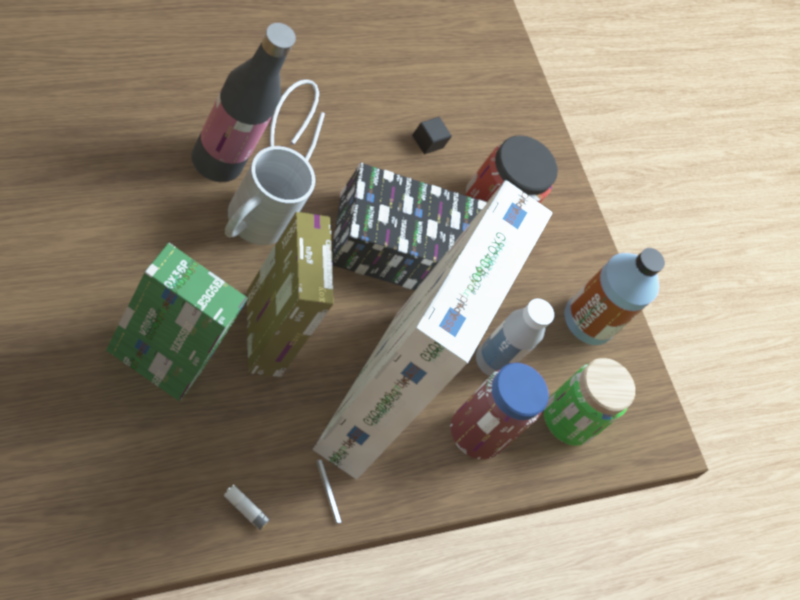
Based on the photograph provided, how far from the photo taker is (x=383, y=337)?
1661 millimetres

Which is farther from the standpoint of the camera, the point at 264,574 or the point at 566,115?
the point at 566,115

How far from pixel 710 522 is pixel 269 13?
1329mm

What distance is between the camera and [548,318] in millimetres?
1623

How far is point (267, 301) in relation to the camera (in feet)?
5.114

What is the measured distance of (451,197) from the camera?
1722 mm

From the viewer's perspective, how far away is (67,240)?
1586 millimetres

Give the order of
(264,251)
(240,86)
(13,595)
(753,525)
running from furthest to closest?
(753,525), (264,251), (240,86), (13,595)

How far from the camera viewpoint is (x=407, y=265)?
5.519 feet

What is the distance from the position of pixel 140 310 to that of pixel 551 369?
1.685ft

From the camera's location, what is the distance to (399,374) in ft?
4.639

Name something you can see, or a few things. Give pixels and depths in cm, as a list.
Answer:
- box [397,226]: 167.3 cm

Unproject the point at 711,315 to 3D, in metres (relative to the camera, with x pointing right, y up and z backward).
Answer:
(0.596, -0.030, -2.921)

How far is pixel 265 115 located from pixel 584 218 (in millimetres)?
470

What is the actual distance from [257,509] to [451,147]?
1.819 ft

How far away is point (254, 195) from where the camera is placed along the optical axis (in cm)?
161.0

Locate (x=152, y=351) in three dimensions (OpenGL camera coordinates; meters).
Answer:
(-0.244, -0.051, -1.502)

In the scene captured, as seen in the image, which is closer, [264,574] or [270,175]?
[270,175]
